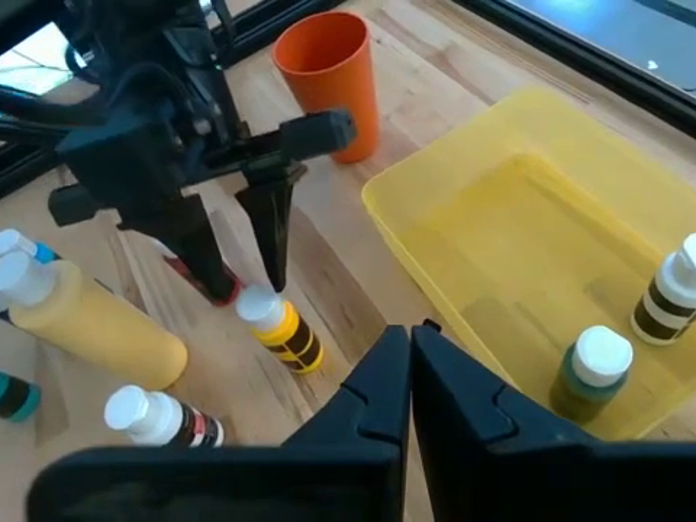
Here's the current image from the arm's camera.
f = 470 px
- How far into the scene is the spot at 535,334, counting from the camera?
- Roughly 13.7 inches.
- Could you check if the spot at 126,405 is closer to the camera than 20 inches? (yes/no)
- Yes.
- Now find how far the spot at 287,102 is from the spot at 670,399.
- Roughly 19.1 inches.
